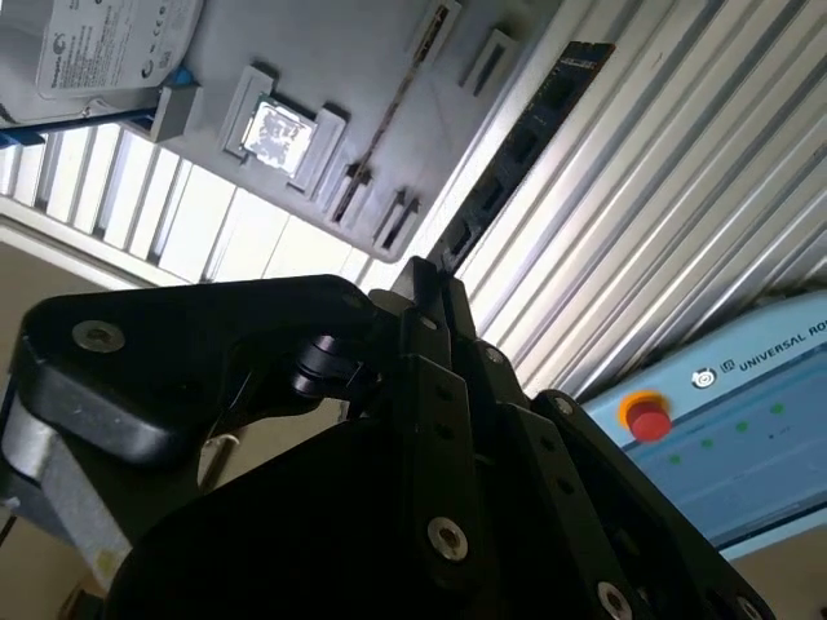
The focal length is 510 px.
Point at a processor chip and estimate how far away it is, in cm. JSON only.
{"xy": [279, 134], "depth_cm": 30.6}
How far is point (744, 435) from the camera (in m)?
0.392
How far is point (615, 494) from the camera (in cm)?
9.4
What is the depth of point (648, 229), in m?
0.349
